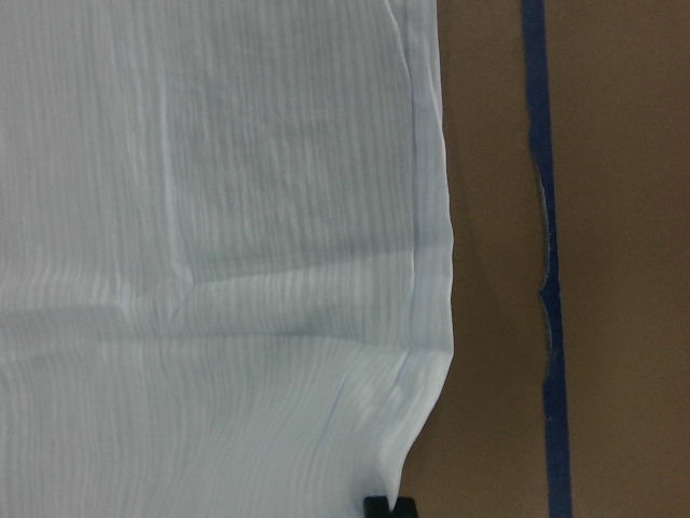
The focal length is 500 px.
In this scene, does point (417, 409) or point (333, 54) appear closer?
point (417, 409)

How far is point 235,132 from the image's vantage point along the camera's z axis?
0.783 feet

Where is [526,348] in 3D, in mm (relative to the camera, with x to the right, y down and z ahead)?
(80, 40, 221)

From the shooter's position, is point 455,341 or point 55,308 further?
point 55,308

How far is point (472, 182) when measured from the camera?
0.22m

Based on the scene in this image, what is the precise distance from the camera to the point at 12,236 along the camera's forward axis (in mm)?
254

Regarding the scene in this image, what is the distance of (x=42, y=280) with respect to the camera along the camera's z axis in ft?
0.83

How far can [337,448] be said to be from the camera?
8.04 inches

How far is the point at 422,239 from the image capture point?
0.23 meters

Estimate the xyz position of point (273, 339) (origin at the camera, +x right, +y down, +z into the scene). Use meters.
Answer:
(-0.035, 0.039, 0.237)

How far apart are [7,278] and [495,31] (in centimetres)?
26.6

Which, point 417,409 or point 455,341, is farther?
point 455,341

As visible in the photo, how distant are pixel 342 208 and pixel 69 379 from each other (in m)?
0.16

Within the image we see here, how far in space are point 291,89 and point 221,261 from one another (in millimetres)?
88

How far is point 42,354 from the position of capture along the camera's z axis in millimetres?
253

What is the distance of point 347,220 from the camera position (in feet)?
0.76

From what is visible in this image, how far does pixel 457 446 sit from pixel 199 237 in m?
0.15

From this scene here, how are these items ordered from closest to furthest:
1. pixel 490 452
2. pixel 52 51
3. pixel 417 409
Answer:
pixel 417 409 → pixel 490 452 → pixel 52 51

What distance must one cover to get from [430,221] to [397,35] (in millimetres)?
86

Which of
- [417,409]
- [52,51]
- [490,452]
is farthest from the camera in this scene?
[52,51]

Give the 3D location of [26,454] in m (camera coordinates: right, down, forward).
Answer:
(-0.164, 0.101, 0.254)

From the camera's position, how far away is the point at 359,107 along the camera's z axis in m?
0.23
